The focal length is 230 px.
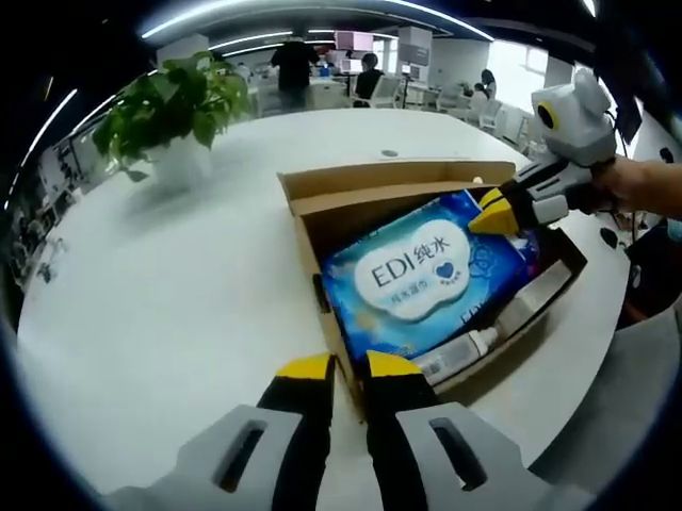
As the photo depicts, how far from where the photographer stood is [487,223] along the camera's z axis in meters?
0.174

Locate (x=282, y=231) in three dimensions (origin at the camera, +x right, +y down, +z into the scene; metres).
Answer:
(-0.090, -0.030, 0.295)

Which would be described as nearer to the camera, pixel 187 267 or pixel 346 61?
pixel 187 267

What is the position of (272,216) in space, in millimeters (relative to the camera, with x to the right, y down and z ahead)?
(-114, -55, 317)

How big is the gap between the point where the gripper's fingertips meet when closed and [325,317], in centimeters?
1.9

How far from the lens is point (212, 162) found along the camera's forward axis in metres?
0.483

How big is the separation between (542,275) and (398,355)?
0.568 ft

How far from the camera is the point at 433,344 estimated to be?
162 millimetres

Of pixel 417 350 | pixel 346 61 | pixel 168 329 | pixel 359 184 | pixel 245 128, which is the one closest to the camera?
pixel 417 350

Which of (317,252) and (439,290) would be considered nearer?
(439,290)

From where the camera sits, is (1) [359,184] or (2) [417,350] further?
(1) [359,184]

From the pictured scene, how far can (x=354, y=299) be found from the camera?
18.3 cm

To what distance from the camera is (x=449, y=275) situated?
0.179 meters

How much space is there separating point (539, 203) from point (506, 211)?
0.106ft

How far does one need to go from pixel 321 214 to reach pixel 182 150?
0.378m

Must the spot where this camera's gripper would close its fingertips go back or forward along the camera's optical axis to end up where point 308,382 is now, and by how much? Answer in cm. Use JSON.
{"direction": "back", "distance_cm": 4.9}

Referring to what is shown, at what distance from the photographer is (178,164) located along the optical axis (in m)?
0.339

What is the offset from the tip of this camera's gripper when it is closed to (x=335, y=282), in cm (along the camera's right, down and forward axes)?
(-1.0, -2.5, 6.9)

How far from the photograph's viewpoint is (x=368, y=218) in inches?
7.99

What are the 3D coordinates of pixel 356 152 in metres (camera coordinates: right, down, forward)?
(0.016, -0.235, 0.489)

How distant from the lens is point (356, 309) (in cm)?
17.9

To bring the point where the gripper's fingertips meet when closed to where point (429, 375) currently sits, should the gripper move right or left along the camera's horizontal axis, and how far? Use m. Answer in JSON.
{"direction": "right", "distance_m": 0.064}

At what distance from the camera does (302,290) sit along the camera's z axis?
0.233 metres

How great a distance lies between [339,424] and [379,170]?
0.340m

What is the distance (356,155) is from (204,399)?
1.662 ft

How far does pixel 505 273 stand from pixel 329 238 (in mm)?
167

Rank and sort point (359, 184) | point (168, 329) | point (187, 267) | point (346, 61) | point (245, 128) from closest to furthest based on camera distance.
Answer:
point (168, 329) < point (187, 267) < point (359, 184) < point (245, 128) < point (346, 61)
